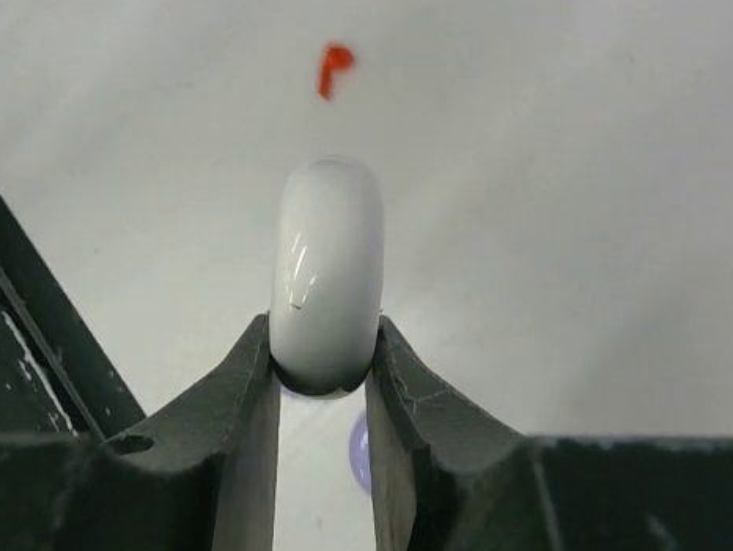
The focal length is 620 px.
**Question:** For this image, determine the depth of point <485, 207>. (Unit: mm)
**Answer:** about 302 mm

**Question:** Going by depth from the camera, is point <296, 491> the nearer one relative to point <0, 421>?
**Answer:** yes

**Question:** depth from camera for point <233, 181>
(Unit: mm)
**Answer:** about 350 mm

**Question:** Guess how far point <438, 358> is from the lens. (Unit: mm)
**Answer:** about 296 mm

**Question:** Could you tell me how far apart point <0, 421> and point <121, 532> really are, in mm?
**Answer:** about 392 mm

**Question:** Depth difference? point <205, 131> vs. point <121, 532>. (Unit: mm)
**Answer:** about 321 mm

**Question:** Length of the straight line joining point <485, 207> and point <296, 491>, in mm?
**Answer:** about 168 mm

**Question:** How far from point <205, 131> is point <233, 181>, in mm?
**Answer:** about 41 mm

